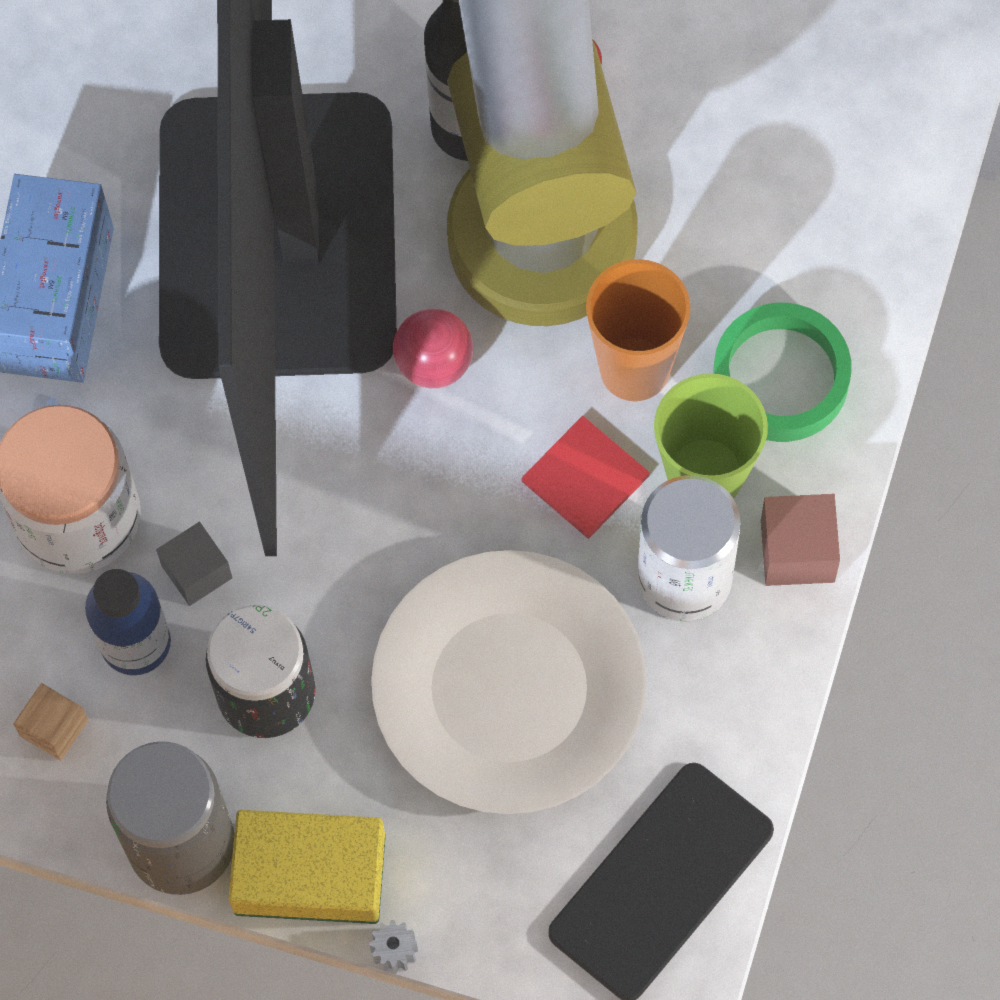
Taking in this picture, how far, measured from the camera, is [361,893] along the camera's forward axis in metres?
2.293

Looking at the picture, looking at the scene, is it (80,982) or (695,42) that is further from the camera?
(80,982)

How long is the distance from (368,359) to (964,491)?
42.57 inches

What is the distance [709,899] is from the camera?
7.617 feet

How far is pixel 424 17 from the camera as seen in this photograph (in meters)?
2.560

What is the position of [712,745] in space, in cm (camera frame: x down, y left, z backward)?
(16.8, -14.6, -236.7)

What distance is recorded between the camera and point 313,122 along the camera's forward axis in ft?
8.272

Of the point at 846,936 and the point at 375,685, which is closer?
the point at 375,685

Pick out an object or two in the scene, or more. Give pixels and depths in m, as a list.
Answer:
- jar (68, 489): 2.319 m
- ball (433, 348): 2.411 m

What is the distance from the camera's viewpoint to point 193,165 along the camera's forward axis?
98.86 inches

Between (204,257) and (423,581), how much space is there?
29.7 centimetres

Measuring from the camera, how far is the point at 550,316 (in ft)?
8.050

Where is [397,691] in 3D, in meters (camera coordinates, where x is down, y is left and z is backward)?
(0.131, 0.070, -2.369)

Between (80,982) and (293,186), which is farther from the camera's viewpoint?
(80,982)

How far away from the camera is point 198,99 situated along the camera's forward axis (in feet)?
8.297

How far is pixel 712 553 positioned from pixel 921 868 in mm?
1052

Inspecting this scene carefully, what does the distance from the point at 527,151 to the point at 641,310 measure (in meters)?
0.206

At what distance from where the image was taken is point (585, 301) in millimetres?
2447
